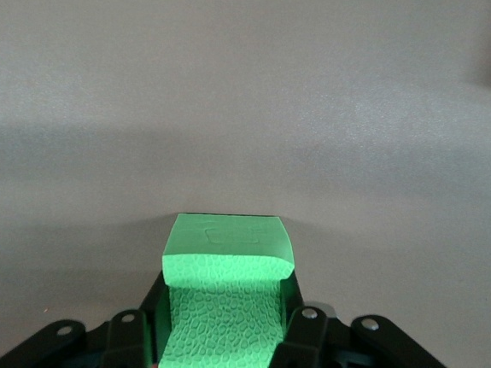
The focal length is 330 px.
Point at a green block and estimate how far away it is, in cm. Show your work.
Location: (226, 263)
Endpoints: (170, 290), (279, 294)
Size in the image = √((279 - 170)² + (294 - 290)²) = 109 px
True size ≈ 4.6 cm
Distance = focal length × true size / size in the image = 330 × 4.6 / 109 = 13.9 cm
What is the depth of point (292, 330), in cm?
10.5
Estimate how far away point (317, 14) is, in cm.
19.6
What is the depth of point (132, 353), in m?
0.089
